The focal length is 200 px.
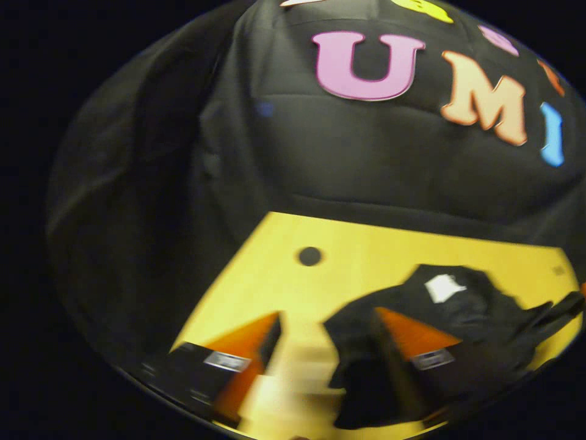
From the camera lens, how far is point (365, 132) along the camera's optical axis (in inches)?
17.15

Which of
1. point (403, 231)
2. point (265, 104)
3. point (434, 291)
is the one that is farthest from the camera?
point (265, 104)

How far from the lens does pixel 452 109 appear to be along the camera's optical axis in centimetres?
28.8

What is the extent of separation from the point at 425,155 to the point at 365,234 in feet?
1.016

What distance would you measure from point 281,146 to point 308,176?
0.137 metres

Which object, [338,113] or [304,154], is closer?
[338,113]

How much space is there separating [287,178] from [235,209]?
25.1 centimetres

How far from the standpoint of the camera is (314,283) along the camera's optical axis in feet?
0.940

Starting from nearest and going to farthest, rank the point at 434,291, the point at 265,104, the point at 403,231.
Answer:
the point at 434,291, the point at 403,231, the point at 265,104

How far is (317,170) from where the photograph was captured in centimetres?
55.2

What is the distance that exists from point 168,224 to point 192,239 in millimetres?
130

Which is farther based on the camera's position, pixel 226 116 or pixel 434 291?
pixel 226 116

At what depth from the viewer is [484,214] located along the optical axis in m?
0.418

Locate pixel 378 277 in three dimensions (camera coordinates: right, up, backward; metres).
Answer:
(0.138, -0.110, -0.286)

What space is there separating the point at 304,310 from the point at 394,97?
562 mm

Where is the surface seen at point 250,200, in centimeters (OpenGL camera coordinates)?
(-16.2, 8.1, -71.4)

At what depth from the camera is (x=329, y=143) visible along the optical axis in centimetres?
49.3

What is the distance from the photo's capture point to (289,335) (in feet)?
0.694

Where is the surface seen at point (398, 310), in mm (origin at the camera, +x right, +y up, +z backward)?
(141, -146, -213)

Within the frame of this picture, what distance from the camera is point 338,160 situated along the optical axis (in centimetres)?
51.0

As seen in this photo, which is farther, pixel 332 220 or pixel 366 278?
pixel 332 220

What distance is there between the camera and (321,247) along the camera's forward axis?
0.361 meters

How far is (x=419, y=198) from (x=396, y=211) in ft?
0.284
